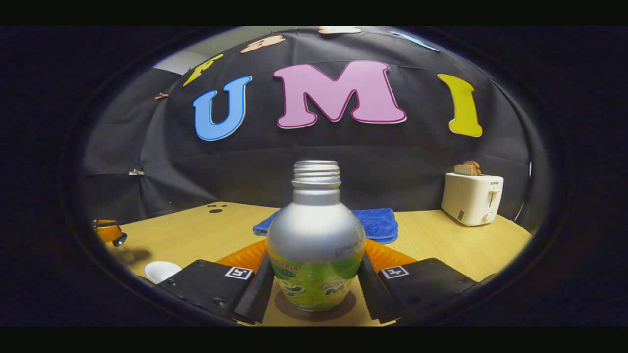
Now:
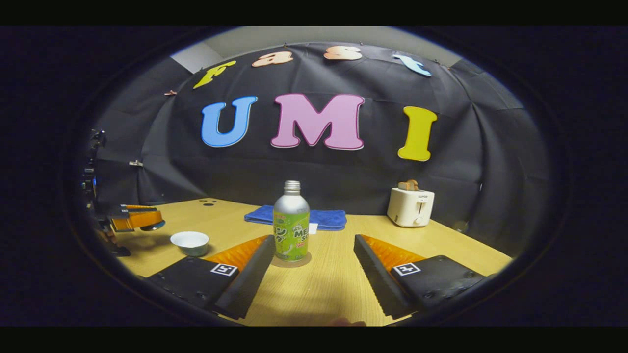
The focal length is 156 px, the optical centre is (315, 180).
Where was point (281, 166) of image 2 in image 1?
[297, 154]
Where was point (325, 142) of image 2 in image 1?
[352, 115]
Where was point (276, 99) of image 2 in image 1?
[276, 73]
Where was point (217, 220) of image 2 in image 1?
[215, 237]
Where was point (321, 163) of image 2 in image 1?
[348, 144]
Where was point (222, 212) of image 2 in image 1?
[228, 221]
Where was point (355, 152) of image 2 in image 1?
[397, 127]
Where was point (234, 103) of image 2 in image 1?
[226, 87]
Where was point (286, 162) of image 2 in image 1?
[302, 147]
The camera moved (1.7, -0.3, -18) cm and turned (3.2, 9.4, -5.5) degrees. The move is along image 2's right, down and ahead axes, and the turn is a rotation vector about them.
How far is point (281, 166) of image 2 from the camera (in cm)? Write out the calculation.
In image 1: (297, 154)
Lens distortion: small
Without the rotation = (297, 154) rotated by (-3.2, -9.4, 5.5) degrees = (273, 159)
Disparity in x = 273 - 281 = -8 px, too small to triangulate
Depth ≈ 63.1 cm
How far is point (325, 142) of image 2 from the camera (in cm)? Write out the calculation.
In image 1: (352, 115)
Lens distortion: too large to triangulate
Depth ≈ 58.8 cm
